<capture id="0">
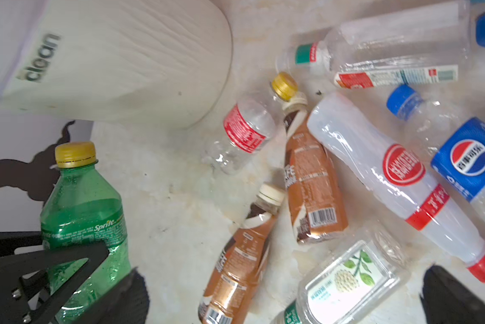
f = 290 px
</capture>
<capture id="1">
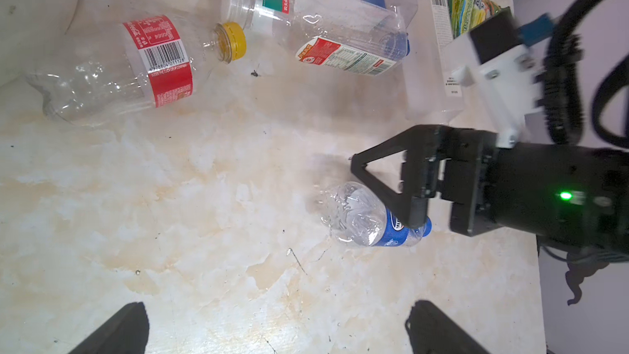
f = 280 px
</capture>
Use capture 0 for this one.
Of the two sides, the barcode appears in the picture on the right.
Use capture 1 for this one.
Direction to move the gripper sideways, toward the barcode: left.
